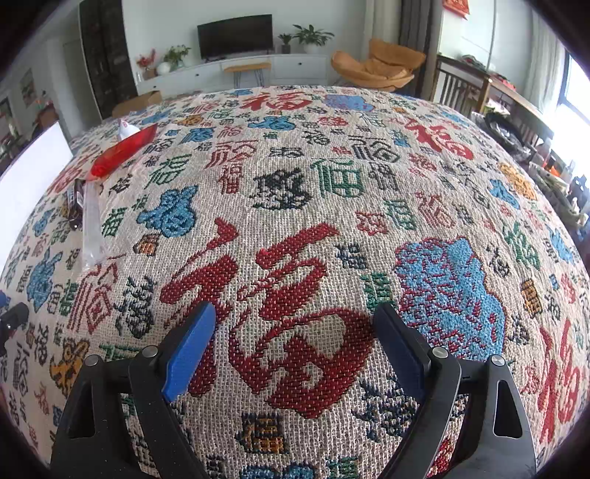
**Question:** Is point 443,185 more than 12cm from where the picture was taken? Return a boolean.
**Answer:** true

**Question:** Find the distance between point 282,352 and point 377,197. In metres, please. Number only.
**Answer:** 0.137

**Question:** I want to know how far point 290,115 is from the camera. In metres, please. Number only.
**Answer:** 0.285

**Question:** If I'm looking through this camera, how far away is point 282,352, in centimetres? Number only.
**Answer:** 10.5

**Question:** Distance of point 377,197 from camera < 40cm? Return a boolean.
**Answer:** true

